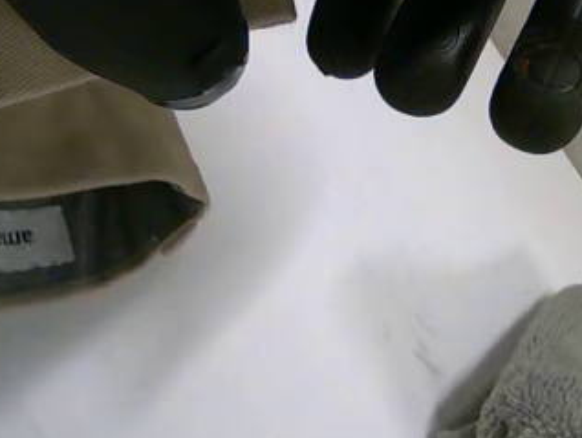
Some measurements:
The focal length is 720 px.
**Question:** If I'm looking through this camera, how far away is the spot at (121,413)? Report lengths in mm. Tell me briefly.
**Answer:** The z-distance from the camera to the spot at (121,413) is 197 mm.

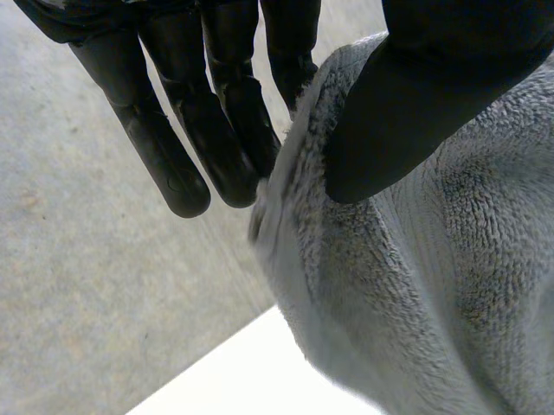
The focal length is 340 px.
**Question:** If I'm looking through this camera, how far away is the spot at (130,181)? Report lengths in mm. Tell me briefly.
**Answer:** The z-distance from the camera to the spot at (130,181) is 630 mm.

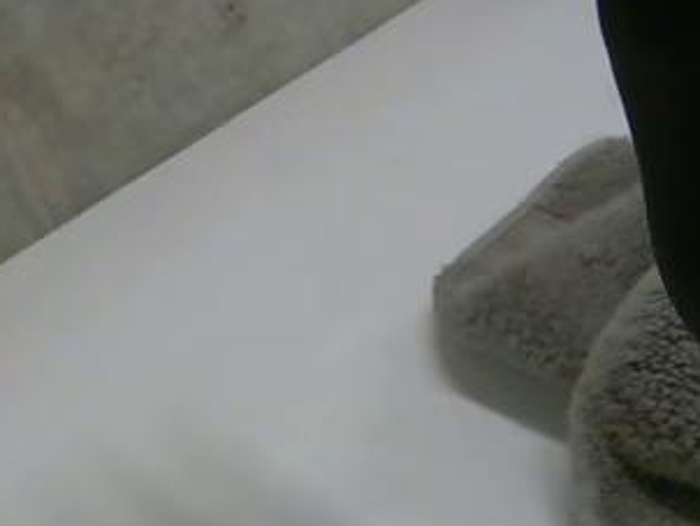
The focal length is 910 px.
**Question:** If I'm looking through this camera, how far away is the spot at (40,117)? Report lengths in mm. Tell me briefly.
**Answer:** The z-distance from the camera to the spot at (40,117) is 634 mm.

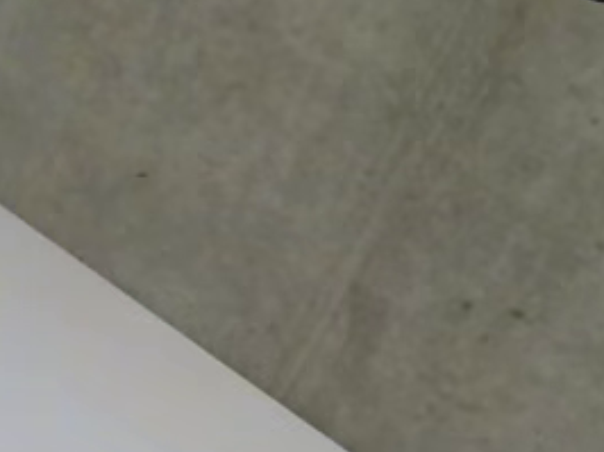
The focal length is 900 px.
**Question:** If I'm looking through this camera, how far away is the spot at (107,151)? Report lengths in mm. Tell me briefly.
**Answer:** The z-distance from the camera to the spot at (107,151) is 820 mm.

